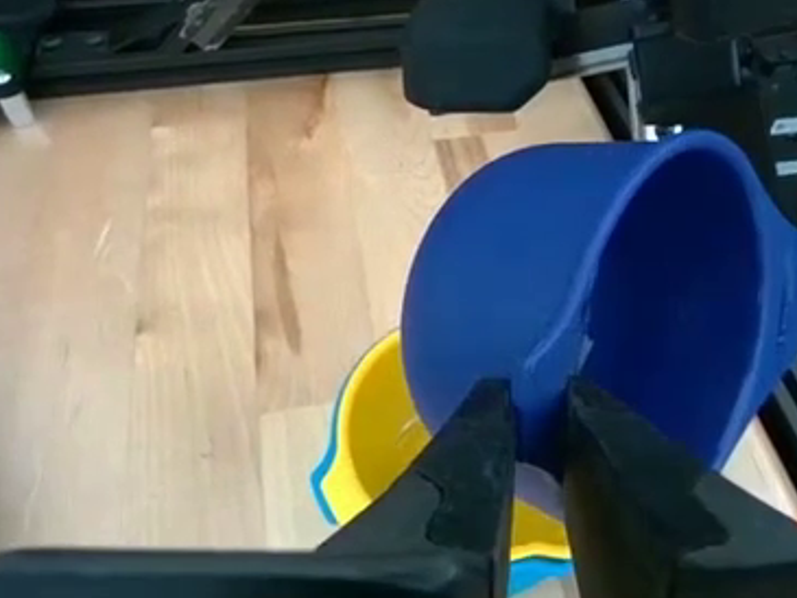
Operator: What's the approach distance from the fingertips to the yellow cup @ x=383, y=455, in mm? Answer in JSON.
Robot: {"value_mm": 101}
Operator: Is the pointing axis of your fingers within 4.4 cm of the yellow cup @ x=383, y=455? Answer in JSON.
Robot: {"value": false}
